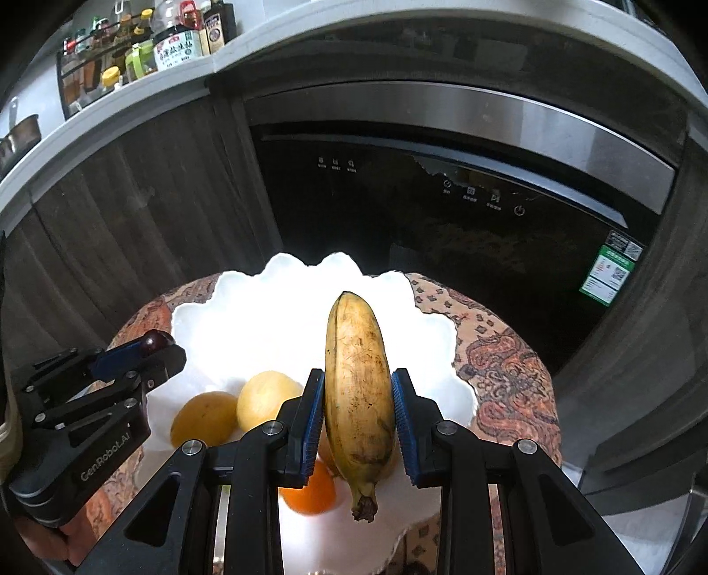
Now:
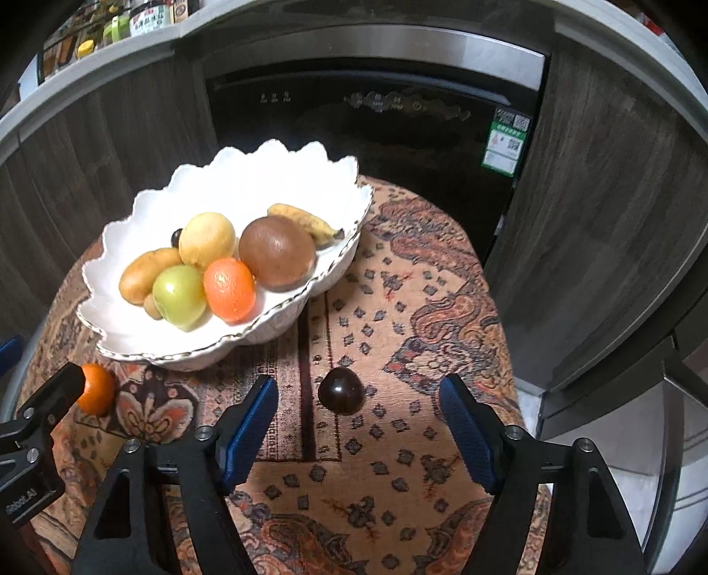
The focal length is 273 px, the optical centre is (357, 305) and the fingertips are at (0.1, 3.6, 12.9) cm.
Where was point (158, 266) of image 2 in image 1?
[214, 423]
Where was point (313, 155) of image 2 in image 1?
[395, 288]
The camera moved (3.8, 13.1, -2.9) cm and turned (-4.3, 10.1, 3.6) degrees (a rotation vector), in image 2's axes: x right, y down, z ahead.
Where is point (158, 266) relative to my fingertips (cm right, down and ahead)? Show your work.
In image 1: (214, 423)
Lens distortion: too large to triangulate
Depth ≈ 20.3 cm
Right of the camera ≈ -18.6 cm
Down from the camera ≈ -3.7 cm
Offset = (right, down, depth) - fingertips = (-18.6, -3.7, 20.3) - (0.1, 3.6, 12.9) = (-18.7, -7.3, 7.4) cm
Between the fingers? no
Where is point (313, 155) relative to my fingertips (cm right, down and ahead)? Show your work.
In image 1: (395, 288)
Lens distortion: too large to triangulate
Depth ≈ 25.9 cm
Right of the camera ≈ -4.7 cm
Down from the camera ≈ -16.0 cm
Offset = (right, down, depth) - fingertips = (-4.7, -16.0, 25.9) - (0.1, 3.6, 12.9) = (-4.8, -19.6, 13.0) cm
Between the fingers? no
